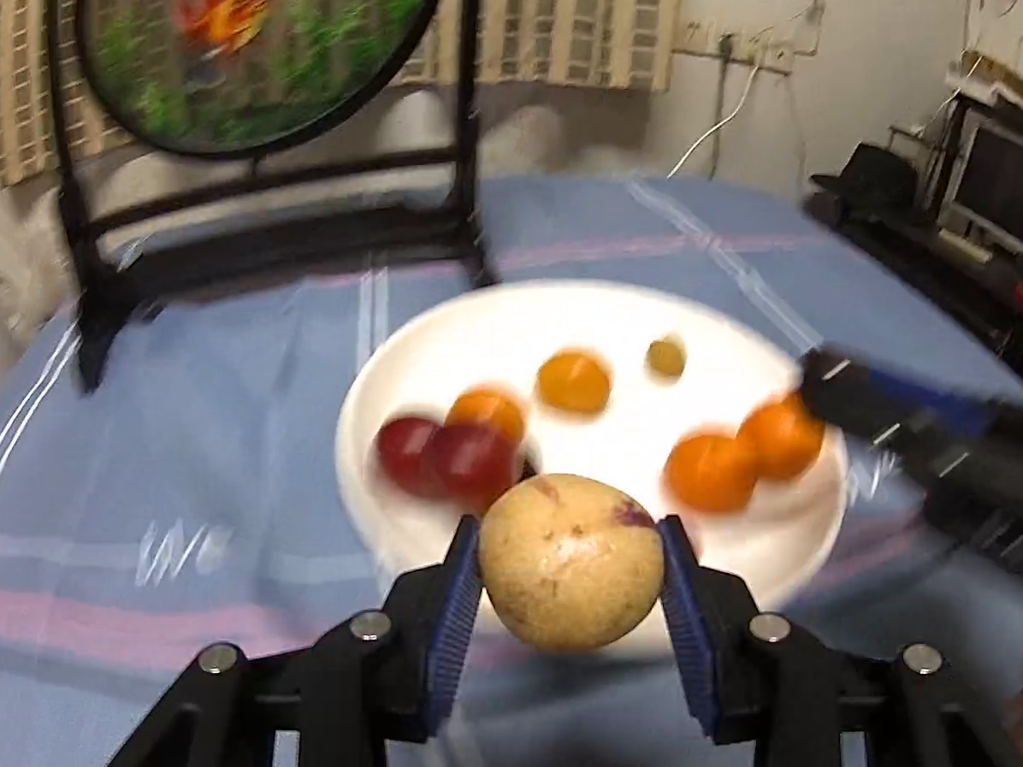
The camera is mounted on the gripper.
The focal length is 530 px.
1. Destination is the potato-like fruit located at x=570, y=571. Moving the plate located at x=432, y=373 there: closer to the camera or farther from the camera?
Closer
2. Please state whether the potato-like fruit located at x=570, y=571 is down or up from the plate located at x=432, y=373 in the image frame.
Down
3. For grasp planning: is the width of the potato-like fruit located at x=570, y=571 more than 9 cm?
No
